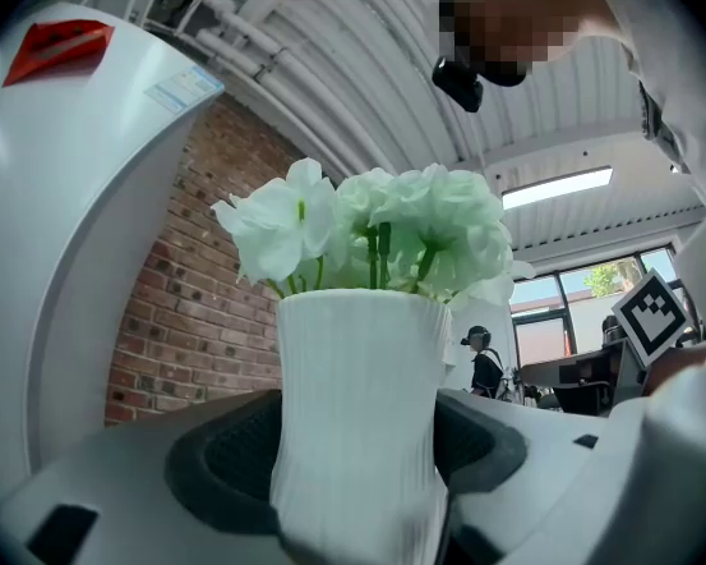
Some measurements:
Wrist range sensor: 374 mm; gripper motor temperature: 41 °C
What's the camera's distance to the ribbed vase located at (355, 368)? 0.054 metres
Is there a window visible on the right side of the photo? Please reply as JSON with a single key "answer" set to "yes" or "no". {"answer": "yes"}
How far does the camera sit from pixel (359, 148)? 1.332 metres
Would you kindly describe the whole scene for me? This is a wide, distorted indoor view from a gripper camera, with dark pads on either side of a pale container of flowers. A brick wall and a tall, light-coloured curved object are on the left, beneath a white ceiling with exposed pipes. On the right, a person is close to the camera at the edge, and someone in a dark cap is in the background near desks and windows.
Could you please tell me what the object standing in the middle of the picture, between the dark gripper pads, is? It is a white ribbed vase holding pale artificial-looking flowers.
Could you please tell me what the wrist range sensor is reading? The wrist range sensor is reading 374 mm.
